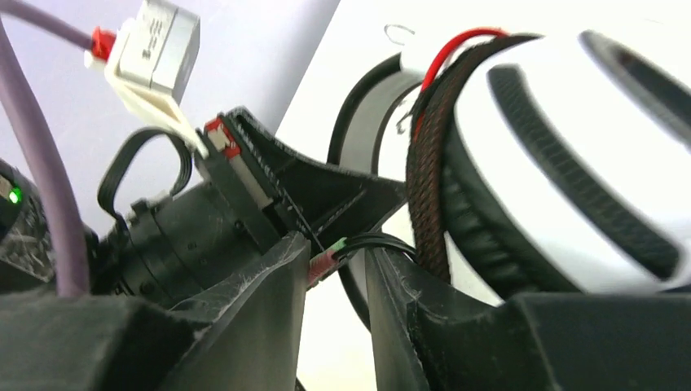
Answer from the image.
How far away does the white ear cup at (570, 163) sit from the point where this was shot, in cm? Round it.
9 cm
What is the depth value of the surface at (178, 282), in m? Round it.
0.16 m
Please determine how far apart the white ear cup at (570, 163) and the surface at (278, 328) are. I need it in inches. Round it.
3 in
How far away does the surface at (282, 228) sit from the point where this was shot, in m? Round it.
0.18 m
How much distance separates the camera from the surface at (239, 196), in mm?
167 mm
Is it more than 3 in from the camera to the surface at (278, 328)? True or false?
true
